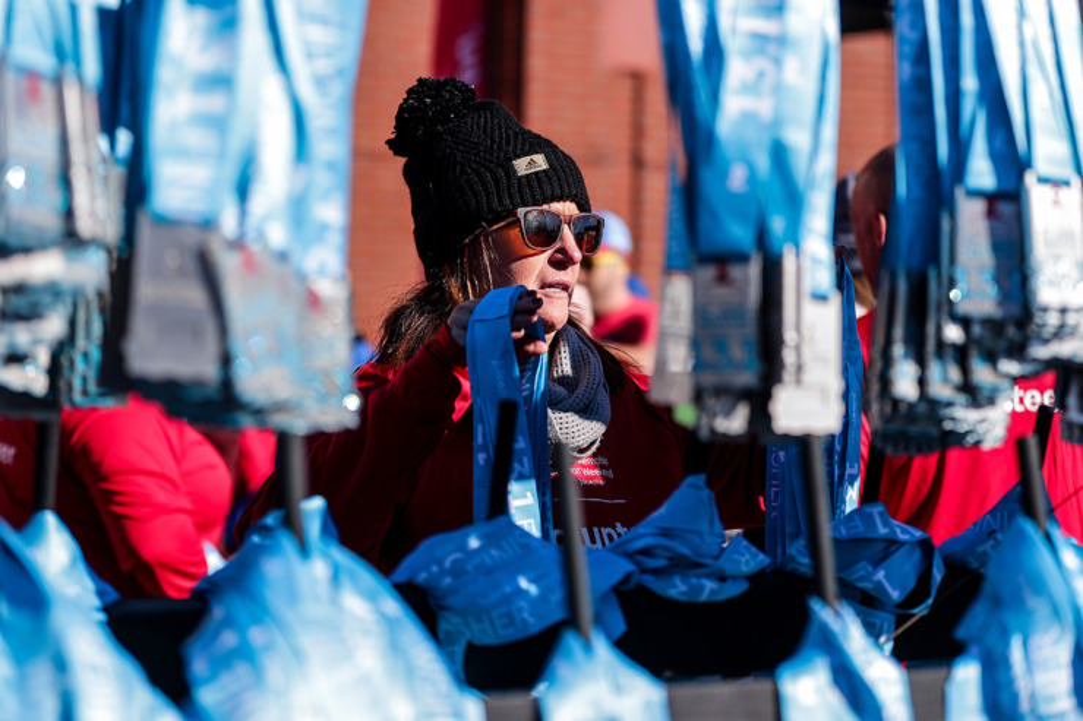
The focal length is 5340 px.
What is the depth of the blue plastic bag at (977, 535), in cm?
678.0
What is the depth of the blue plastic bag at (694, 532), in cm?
669.4
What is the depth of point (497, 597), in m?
6.612
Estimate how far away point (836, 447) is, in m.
6.969
